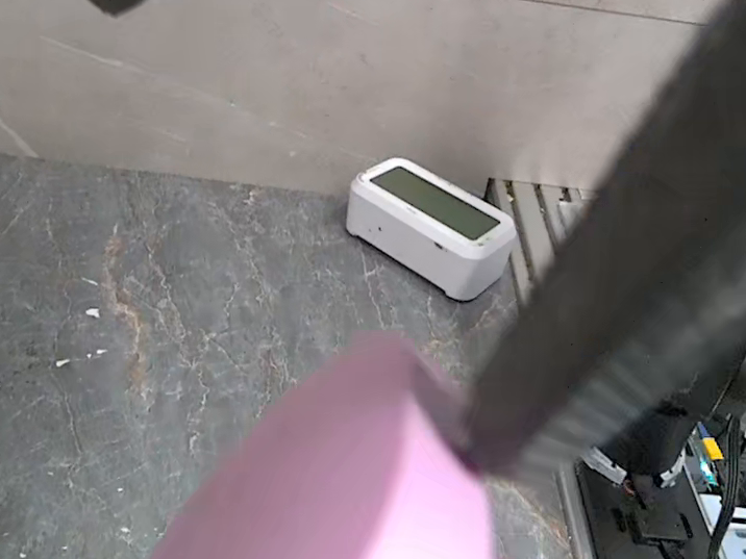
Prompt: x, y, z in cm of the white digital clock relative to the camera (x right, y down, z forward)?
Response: (2.7, -1.3, 57.0)

